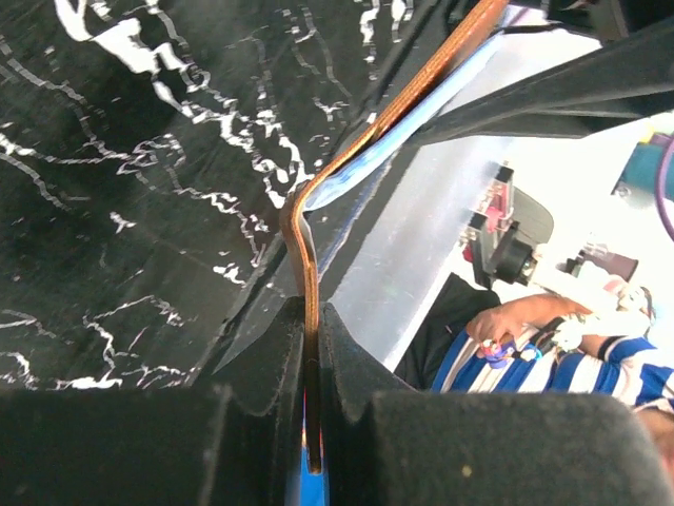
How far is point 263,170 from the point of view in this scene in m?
0.31

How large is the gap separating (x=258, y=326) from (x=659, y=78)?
0.33 meters

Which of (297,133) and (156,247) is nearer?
(156,247)

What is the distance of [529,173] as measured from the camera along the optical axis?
2.43 metres

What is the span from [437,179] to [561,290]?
0.64 meters

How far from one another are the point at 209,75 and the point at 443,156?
16.41 inches

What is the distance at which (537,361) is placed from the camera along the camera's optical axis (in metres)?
1.06

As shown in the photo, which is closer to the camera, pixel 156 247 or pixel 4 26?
pixel 4 26

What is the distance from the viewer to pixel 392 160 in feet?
1.52

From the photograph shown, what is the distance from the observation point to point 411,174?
0.53 metres

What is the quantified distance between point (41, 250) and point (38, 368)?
6.8cm

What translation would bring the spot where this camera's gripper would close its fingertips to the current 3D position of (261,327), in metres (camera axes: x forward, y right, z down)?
(0.250, -0.058, 0.046)

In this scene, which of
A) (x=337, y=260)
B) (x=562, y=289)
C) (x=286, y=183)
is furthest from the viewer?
(x=562, y=289)

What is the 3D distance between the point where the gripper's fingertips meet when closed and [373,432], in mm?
114

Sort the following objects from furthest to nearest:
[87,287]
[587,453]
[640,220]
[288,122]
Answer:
1. [640,220]
2. [288,122]
3. [87,287]
4. [587,453]

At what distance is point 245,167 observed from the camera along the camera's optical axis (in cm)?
29.2

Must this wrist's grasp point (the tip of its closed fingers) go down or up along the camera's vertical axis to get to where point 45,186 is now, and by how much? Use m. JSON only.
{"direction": "up", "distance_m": 0.048}

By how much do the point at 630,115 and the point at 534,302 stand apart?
1039 mm

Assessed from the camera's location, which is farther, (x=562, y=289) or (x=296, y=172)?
(x=562, y=289)

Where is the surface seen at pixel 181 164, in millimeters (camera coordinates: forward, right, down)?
(247, -86, -48)

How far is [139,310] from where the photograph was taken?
0.876ft

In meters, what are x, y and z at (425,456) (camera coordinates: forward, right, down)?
(0.031, 0.006, 0.014)

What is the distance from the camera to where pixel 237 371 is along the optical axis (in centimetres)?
8.6

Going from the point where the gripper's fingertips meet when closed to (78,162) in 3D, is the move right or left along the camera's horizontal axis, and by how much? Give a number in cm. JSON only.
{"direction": "left", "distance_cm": 10.7}

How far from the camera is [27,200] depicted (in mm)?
186

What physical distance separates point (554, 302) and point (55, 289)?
1096mm

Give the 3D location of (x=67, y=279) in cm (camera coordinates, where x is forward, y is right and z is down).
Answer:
(21.8, -13.3, 1.3)
